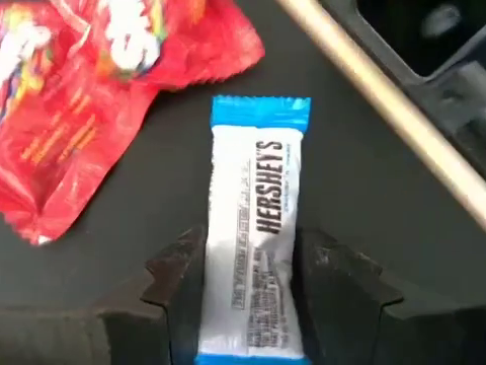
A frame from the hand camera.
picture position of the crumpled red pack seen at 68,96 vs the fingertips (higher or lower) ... higher
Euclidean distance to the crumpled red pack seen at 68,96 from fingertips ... 8.5 centimetres
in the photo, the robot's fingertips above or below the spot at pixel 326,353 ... above
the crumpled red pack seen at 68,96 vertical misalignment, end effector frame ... up 4.5 centimetres
